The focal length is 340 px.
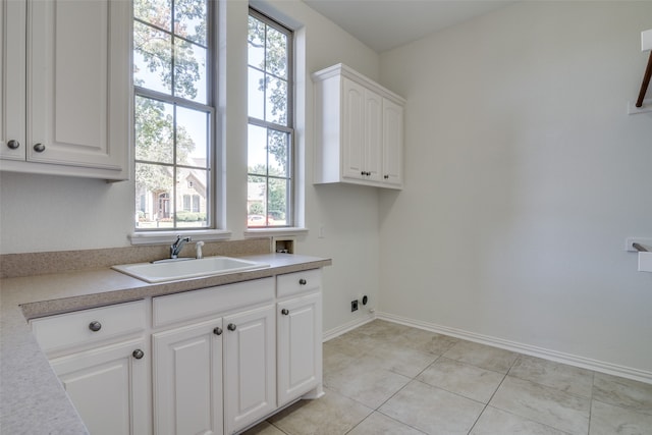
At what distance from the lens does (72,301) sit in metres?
1.13

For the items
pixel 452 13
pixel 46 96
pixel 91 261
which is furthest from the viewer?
pixel 452 13

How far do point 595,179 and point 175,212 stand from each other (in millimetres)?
2983

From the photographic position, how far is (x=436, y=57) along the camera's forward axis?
3285mm

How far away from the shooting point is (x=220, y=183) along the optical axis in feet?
7.50

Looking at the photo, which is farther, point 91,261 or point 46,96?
point 91,261

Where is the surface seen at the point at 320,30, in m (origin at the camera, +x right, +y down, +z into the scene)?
(-0.05, -1.67, 2.99)

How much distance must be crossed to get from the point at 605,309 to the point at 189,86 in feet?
11.0

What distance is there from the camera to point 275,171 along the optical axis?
2768mm

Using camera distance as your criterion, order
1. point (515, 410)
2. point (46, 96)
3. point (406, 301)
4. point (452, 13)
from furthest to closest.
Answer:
point (406, 301) > point (452, 13) > point (515, 410) > point (46, 96)

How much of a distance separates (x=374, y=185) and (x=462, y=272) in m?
1.16

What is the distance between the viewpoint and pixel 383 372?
2.45m

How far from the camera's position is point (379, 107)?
3146mm

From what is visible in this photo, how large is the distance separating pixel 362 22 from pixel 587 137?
6.92ft

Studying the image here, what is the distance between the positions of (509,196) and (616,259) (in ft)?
2.78

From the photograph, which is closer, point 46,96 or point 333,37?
point 46,96

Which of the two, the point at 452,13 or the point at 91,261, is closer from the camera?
the point at 91,261

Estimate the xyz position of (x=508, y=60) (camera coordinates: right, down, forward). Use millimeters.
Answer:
(1566, -1344, 2879)

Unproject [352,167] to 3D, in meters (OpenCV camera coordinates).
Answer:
(0.23, -0.43, 2.87)

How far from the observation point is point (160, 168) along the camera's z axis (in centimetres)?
204

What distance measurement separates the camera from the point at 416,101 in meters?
3.43

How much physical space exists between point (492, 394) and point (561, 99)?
226 cm

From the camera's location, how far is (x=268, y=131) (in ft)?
8.94
